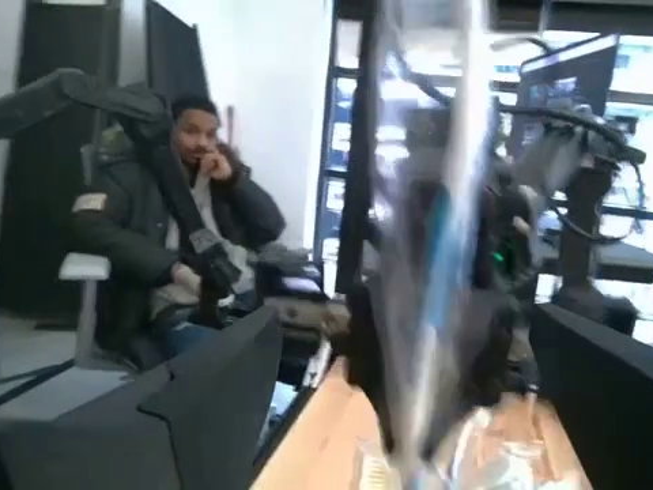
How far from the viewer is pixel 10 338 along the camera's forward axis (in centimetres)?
235.1

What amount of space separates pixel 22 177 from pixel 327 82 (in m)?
2.068

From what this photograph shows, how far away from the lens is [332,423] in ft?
1.840

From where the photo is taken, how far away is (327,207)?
3569mm

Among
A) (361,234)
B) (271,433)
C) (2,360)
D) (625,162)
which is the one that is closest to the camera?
(625,162)

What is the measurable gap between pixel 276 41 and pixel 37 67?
1.538m

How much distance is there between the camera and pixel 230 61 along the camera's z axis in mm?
3356

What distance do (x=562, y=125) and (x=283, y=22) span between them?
3.257m

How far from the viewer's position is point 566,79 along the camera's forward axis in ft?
3.587

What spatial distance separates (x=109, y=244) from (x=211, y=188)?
0.390m

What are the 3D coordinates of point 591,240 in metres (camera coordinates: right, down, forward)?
(0.331, -0.006, 0.517)

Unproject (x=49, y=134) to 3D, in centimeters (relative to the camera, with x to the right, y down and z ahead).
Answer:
(-143.6, -58.0, 243.9)

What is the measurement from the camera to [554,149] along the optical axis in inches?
15.92

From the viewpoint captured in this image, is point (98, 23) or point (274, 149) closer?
point (98, 23)

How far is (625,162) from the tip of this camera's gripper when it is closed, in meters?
0.474

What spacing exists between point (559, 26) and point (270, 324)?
3670 mm

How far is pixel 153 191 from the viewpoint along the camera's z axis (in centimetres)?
141.1

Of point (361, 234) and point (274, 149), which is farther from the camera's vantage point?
point (274, 149)

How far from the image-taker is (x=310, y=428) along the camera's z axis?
55.3 centimetres

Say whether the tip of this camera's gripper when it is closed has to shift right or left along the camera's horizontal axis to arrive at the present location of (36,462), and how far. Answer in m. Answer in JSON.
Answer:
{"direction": "left", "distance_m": 0.047}

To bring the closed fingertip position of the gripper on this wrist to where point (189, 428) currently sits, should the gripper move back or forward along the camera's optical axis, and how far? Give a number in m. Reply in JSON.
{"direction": "back", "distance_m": 0.043}

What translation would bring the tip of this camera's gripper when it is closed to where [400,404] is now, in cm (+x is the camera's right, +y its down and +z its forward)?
(0.3, 3.5, 3.7)

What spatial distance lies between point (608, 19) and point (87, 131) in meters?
3.413

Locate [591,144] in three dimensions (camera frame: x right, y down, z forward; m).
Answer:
(0.270, -0.102, 0.422)

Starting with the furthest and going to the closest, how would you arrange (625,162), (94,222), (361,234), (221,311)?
1. (94,222)
2. (221,311)
3. (361,234)
4. (625,162)

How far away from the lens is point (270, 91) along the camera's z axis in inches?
132.64
